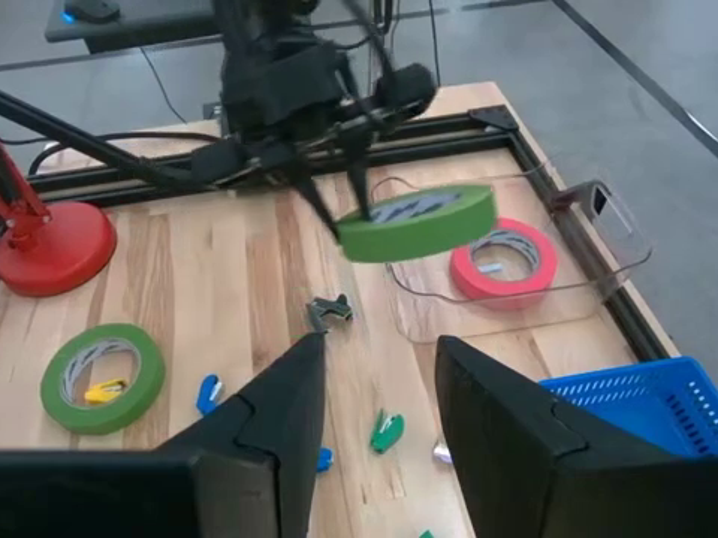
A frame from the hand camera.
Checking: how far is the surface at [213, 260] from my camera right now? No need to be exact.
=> Approximately 62 cm.
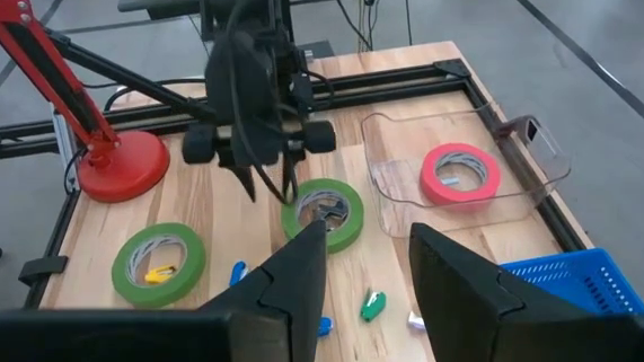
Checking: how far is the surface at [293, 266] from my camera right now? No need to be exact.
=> Approximately 8 cm.
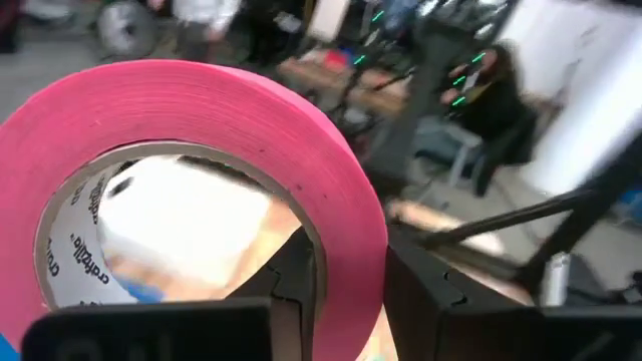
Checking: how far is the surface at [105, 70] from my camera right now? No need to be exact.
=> Approximately 7 cm.
